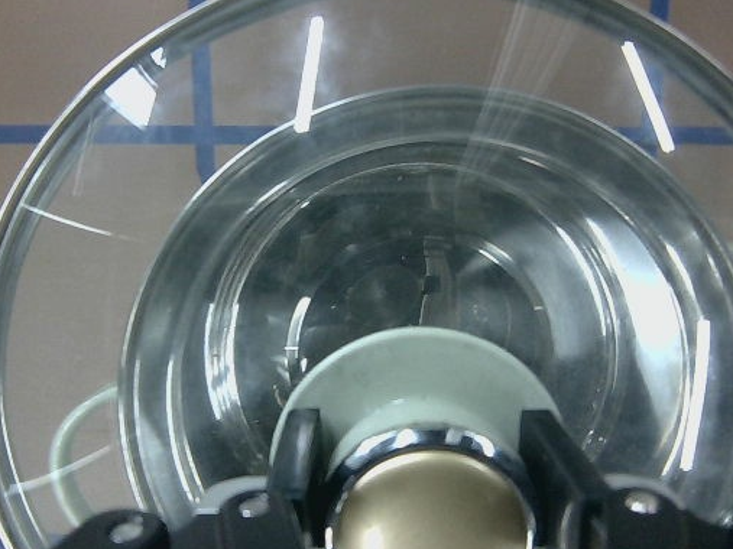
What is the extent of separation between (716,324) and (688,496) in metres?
0.053

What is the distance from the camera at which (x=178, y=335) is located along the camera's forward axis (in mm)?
197

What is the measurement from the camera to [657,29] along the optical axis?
171mm

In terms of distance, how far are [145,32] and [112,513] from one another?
29.5 cm

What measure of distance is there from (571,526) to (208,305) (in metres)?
0.119

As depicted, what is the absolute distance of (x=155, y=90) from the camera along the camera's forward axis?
184 mm

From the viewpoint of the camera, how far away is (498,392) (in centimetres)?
14.8

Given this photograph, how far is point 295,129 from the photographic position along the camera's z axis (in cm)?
18.6

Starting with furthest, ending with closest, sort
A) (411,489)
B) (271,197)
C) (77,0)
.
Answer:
1. (77,0)
2. (271,197)
3. (411,489)

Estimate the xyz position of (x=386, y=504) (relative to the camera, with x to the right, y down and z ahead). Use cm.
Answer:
(0.4, 4.2, 12.2)

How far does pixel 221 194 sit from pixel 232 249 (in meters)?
0.017

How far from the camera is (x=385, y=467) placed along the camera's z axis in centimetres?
12.2

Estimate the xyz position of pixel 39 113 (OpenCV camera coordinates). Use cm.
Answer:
(-16.8, -8.3, 35.1)

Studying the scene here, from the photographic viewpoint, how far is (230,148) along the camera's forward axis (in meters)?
0.345

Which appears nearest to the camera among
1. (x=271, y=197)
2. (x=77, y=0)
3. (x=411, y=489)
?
(x=411, y=489)

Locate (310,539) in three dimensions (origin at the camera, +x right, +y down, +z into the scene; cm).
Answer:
(-1.1, 5.0, 12.7)

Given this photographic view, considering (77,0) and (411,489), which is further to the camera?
(77,0)

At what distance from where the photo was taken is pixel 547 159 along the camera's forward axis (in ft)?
0.623

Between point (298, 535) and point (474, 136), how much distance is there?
0.413 ft

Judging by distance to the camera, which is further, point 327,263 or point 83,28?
point 83,28

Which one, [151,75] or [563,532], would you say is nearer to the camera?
[563,532]

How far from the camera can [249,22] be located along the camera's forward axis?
0.180 m
